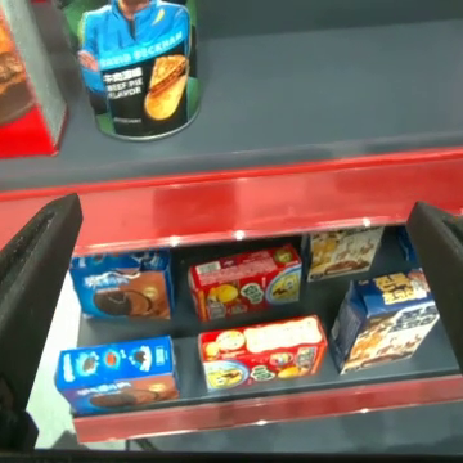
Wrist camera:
To centre the waffle box at (115, 377) in the shot, which way should the camera pan, left or right? Answer: left
Turn this picture upside down. Is the red shelf lip at (353, 192) then on the left or right of the dark can at (131, 36)? Answer: left
Should someone behind the camera, looking the same way, grab the red shelf lip at (353, 192) with their left or right hand to avoid reaching across their body? Answer: right
Ranking the objects by how close they appear to the image's bottom edge, closest first, does the red shelf lip at (353, 192) rank above the dark can at (131, 36)? Answer: yes
